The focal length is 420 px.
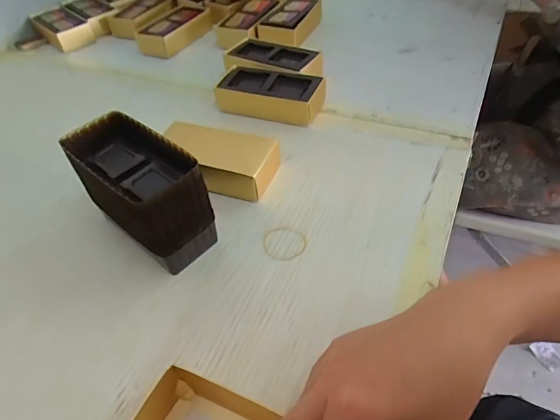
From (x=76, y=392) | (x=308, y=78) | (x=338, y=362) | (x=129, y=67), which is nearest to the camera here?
(x=338, y=362)

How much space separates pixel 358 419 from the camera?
7.33 inches

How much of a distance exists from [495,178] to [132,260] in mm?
582

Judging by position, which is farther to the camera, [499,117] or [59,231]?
[499,117]

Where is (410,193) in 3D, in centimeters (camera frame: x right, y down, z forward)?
(11.6, -1.4, 37.0)

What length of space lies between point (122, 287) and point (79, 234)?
0.245 ft

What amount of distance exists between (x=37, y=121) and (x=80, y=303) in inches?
13.17

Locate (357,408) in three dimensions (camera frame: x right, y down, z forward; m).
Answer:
(0.035, 0.090, 0.187)

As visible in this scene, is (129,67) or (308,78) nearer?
(308,78)

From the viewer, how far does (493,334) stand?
212mm

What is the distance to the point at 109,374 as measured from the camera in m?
0.279

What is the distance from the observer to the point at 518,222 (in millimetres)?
719

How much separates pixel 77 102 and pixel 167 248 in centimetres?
35.7

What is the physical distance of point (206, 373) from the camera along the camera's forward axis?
0.273m

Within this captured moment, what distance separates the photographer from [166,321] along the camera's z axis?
301 mm

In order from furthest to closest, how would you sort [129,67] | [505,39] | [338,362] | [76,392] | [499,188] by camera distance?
1. [505,39]
2. [499,188]
3. [129,67]
4. [76,392]
5. [338,362]

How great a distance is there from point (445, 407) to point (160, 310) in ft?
0.665

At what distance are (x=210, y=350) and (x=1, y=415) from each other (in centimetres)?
13.2

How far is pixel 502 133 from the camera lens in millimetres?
697

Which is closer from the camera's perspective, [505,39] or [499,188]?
[499,188]

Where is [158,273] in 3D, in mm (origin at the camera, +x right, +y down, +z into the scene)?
(-97, 50, 330)

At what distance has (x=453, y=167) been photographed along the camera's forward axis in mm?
386

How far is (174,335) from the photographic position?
29.3cm
